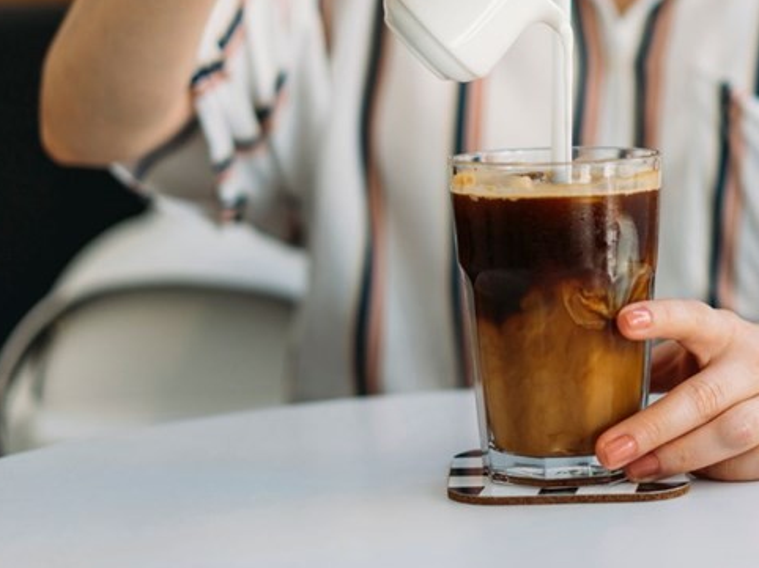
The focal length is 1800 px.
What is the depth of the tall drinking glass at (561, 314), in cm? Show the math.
Endpoints: (546, 149), (546, 484)
Physical span ≈ 16.2 cm
Apparent span = 484 − 149 = 335 px
Depth = focal length × physical span / apparent span = 1800 × 16.2 / 335 = 87.0 cm
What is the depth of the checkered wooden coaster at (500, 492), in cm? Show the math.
Endpoints: (447, 478), (689, 478)
Physical span ≈ 11.7 cm
Apparent span = 689 − 447 = 242 px
Depth = focal length × physical span / apparent span = 1800 × 11.7 / 242 = 87.0 cm
